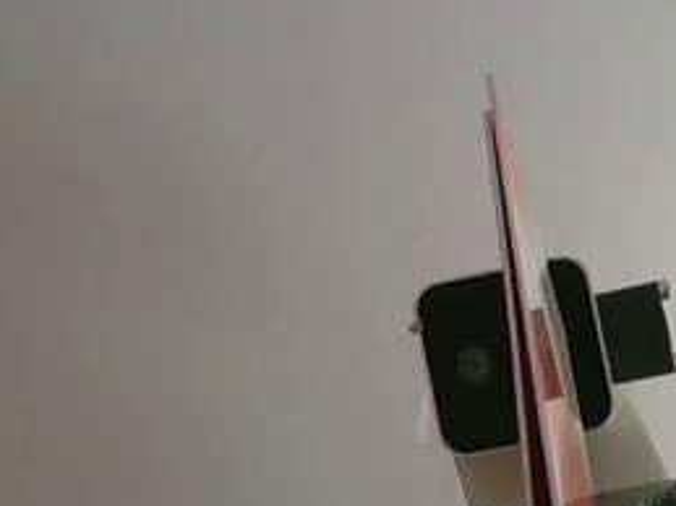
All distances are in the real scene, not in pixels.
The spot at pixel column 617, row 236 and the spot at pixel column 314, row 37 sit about 233 mm from each other.
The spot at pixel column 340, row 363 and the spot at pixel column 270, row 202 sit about 115 mm from each other.
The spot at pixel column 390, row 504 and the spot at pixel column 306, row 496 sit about 57 mm from each other.
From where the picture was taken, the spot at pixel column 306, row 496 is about 686 mm away.
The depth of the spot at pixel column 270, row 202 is 688 mm.
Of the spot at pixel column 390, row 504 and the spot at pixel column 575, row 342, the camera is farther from the spot at pixel column 390, row 504.
